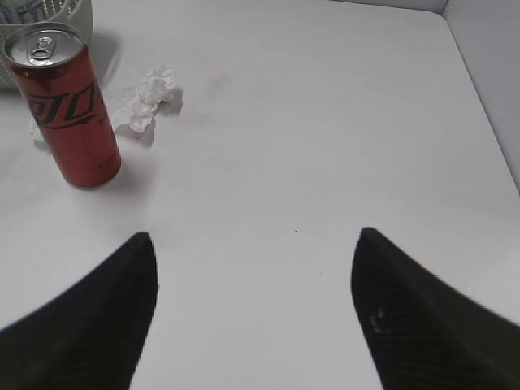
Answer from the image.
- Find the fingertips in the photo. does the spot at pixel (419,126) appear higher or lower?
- higher
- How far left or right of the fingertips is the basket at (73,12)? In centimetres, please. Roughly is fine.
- 19 centimetres left
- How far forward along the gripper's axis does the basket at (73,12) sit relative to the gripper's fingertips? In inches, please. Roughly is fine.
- 14 inches
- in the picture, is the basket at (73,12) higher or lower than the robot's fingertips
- higher
